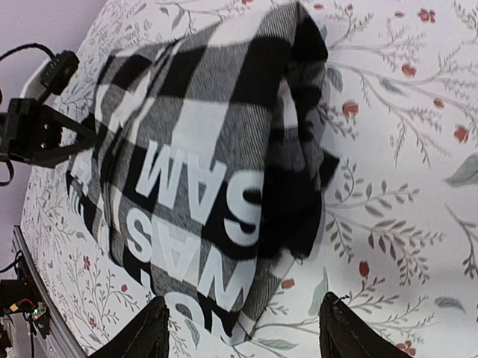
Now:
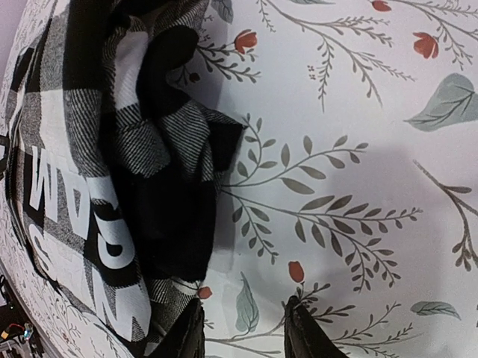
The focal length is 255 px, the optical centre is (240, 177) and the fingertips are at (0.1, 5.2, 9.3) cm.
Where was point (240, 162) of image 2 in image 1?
[338, 191]
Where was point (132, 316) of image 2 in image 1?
[241, 287]
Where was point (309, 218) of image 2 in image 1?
[378, 232]
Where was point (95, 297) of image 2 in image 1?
[204, 272]
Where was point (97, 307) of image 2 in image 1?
[202, 282]
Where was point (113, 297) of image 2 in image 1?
[231, 270]
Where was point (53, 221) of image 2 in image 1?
[167, 207]
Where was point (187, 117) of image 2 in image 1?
[314, 148]
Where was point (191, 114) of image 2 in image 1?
[316, 147]
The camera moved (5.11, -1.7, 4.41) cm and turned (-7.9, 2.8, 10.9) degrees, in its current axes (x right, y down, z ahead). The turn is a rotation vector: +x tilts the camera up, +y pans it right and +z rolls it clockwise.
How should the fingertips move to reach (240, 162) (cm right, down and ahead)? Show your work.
In image 1: (338, 191)
Lens distortion: small
With the camera's turn undone = (338, 191) rotated by (7.9, -2.8, -10.9) degrees = (322, 139)
Disparity in x = 322 - 240 = 82 px
Pixels from centre = 322 - 240 = 82 px
Depth = (focal length × move right - pixels from centre × move ahead) / disparity = (255 × 5.11 - 82 × 4.41) / 82 = (1303.05 - 361.62) / 82 = 941.43 / 82 = 11.5 cm
Right of the camera = (x - centre x) × depth / focal length = (240 - 240) × 11.5 / 255 = 0.0 cm
Down from the camera = (y - centre y) × depth / focal length = (162 - 177) × 11.5 / 255 = -0.7 cm
From the fingertips = (right, down, depth) - fingertips = (0.0, -0.7, 11.5) - (0.1, 5.2, 9.3) = (-0.1, -5.9, 2.2) cm
Would the fingertips close on that exact spot? no
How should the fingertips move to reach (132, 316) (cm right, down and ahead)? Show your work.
In image 1: (241, 287)
Lens distortion: too large to triangulate
Depth ≈ 9.0 cm
Right of the camera ≈ -4.5 cm
Down from the camera ≈ 5.9 cm
From the fingertips = (right, down, depth) - fingertips = (-4.5, 5.9, 9.0) - (0.1, 5.2, 9.3) = (-4.6, 0.7, -0.3) cm
Would the fingertips close on that exact spot? maybe
